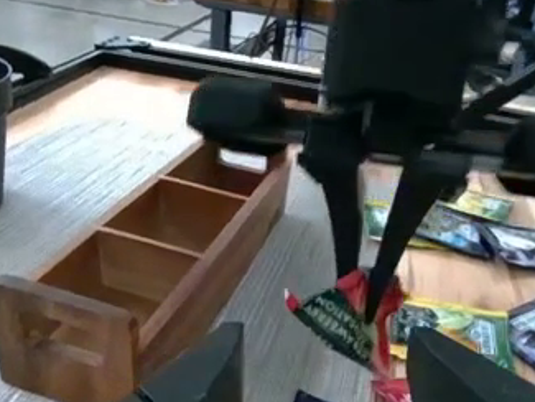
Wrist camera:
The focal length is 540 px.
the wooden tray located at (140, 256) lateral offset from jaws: 96 millimetres to the left
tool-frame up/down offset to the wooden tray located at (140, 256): 47 millimetres down
